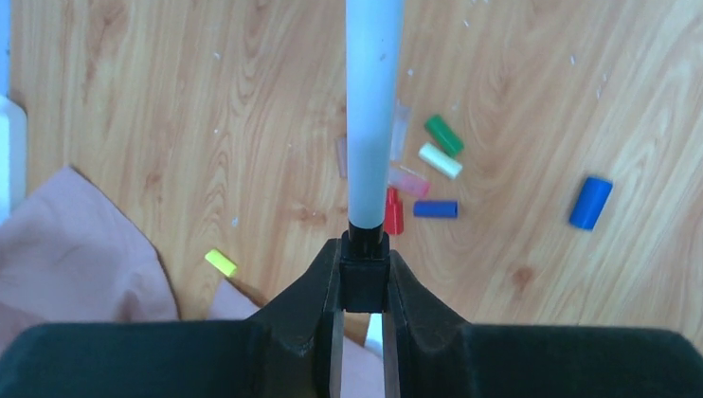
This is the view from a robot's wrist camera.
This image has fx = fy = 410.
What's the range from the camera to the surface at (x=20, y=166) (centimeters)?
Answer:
~49.3 cm
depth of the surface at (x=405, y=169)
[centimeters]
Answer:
~29.9 cm
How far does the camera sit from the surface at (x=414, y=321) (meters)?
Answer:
~0.079 m
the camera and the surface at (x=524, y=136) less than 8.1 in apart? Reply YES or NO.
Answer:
NO
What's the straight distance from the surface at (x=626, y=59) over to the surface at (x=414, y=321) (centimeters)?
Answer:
~23.7 cm
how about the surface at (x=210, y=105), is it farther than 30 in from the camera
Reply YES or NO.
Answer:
NO
